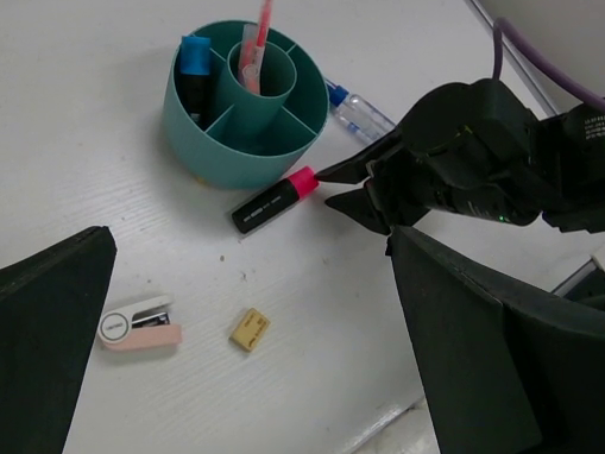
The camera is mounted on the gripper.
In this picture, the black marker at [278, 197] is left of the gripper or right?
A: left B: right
B: right
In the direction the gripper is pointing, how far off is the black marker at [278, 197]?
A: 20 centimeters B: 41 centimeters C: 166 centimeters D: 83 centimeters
A: 20 centimeters
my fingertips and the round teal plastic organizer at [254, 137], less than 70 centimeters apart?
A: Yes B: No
A: Yes
